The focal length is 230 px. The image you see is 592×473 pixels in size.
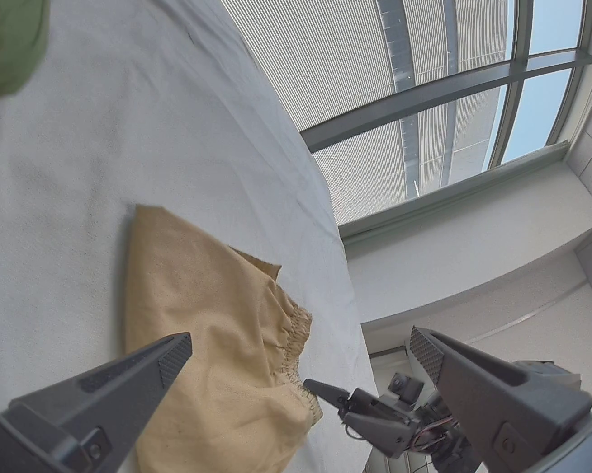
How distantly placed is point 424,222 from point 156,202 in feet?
7.110

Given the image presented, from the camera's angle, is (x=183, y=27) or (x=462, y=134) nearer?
(x=183, y=27)

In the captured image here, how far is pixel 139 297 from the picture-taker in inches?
5.42

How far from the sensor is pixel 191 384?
139mm

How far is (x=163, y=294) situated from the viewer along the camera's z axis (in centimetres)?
15.5

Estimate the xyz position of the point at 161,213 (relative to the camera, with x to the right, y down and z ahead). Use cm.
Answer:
(-10.2, -1.6, 16.3)

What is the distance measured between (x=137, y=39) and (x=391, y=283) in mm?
2096

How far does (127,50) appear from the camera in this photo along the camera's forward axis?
179 mm

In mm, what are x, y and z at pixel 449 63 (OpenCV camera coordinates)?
(948, -1040, 1049)

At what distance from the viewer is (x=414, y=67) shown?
1076 millimetres

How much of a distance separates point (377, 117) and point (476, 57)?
81.8 cm

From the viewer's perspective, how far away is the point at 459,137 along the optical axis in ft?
4.792

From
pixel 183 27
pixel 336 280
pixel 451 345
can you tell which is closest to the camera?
pixel 451 345

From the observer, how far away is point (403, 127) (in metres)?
1.343

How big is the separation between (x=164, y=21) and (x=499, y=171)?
2.522m

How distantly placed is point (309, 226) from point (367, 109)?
1002 mm

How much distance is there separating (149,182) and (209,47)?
1.355ft

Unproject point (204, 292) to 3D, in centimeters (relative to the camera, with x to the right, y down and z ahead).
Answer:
(-7.6, 4.8, 18.8)

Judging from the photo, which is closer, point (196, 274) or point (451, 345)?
point (451, 345)

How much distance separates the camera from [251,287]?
224 millimetres

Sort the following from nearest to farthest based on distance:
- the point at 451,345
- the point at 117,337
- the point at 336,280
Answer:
the point at 451,345
the point at 117,337
the point at 336,280

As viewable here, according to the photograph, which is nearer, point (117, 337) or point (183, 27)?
point (117, 337)

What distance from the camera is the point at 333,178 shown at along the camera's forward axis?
1.654m
